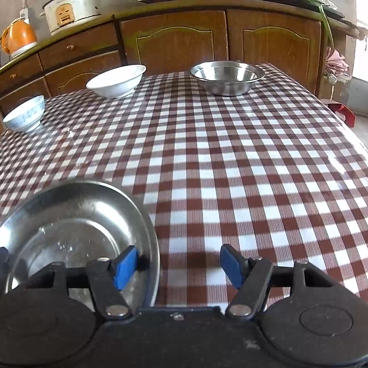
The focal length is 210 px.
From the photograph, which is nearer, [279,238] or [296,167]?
[279,238]

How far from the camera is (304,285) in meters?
0.06

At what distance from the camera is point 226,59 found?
2.140ft

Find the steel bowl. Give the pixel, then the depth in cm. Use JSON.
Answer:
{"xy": [227, 76], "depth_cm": 45.1}

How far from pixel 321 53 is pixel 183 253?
884mm

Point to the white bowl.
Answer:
(116, 80)

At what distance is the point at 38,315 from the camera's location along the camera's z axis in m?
0.04

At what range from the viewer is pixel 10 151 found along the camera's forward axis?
37.6 cm

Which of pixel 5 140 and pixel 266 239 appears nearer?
pixel 266 239

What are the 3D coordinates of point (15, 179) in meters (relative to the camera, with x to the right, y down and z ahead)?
(-0.306, -0.014, 0.293)

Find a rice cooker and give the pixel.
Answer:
(69, 14)

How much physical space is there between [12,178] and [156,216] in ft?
1.03

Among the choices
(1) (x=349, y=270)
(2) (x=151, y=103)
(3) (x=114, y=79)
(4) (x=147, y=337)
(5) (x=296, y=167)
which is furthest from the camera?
(3) (x=114, y=79)

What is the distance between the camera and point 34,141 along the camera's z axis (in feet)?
1.24

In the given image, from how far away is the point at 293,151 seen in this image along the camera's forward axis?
257 mm

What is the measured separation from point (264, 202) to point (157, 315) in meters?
0.18

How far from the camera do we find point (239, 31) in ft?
1.88

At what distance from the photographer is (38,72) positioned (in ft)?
2.21

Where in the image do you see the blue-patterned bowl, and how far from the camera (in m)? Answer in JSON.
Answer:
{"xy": [25, 114], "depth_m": 0.374}

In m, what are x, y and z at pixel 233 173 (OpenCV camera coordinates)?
(0.057, -0.013, 0.236)
